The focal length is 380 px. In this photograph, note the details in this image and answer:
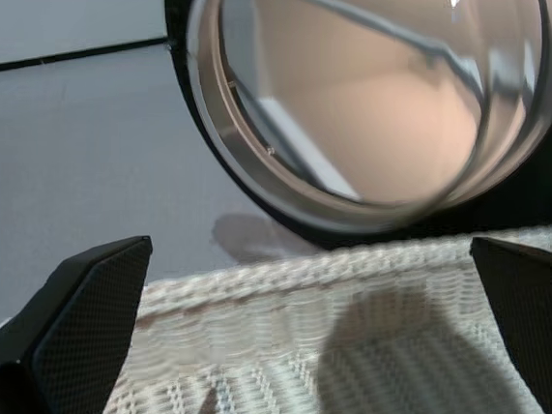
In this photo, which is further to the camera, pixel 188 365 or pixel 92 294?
pixel 188 365

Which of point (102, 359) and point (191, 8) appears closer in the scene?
point (102, 359)

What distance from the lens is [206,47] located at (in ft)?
1.111

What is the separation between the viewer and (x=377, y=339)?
0.862 feet

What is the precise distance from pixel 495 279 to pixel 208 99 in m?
0.315

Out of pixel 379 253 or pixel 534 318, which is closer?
pixel 534 318

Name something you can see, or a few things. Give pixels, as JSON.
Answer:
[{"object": "round glass door", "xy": [368, 84]}]

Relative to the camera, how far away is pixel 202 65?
1.140 ft

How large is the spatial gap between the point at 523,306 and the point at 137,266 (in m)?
0.097

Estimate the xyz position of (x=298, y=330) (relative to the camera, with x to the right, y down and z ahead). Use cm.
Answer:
(1.4, 8.0, 24.4)

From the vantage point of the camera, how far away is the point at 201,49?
1.108 ft

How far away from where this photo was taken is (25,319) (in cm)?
6.9

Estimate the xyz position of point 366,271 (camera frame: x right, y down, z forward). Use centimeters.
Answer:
(5.9, 4.2, 24.5)

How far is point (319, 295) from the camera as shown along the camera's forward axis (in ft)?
0.790

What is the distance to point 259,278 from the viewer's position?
0.229m

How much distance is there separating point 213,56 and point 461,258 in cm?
26.6

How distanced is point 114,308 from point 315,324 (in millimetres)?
178

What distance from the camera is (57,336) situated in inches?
2.66
